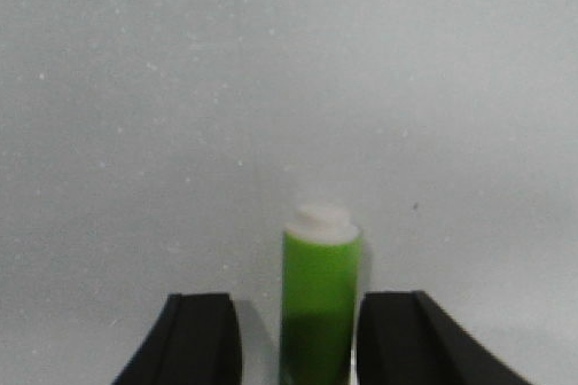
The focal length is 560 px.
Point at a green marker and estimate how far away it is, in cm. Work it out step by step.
Position in the image: (320, 240)
Opposite edges: (281, 338), (351, 340)
Span in pixels = √((351 − 281)² + (340 − 338)²) = 70 px
Physical span ≈ 1.4 cm
Depth = focal length × physical span ÷ span in pixels = 560 × 1.4 ÷ 70 = 11.2 cm
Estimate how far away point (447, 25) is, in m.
0.112
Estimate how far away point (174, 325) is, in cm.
9.9
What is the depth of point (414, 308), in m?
0.107
